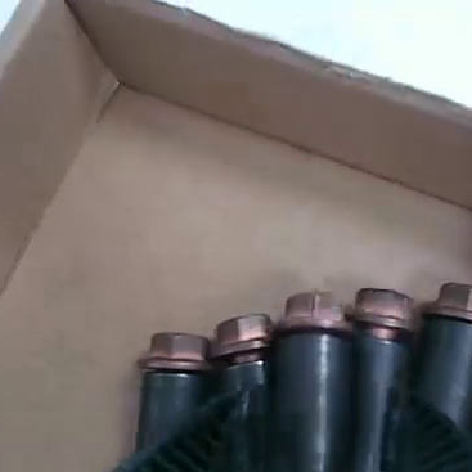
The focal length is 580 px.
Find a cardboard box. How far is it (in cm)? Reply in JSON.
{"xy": [145, 167], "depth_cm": 17.8}
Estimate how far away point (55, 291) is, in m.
0.173
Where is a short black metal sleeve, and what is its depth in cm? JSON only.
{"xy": [311, 392], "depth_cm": 14.4}
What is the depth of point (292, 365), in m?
0.147
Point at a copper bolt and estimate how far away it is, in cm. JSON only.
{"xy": [175, 350], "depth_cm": 15.2}
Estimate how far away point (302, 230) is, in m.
0.173
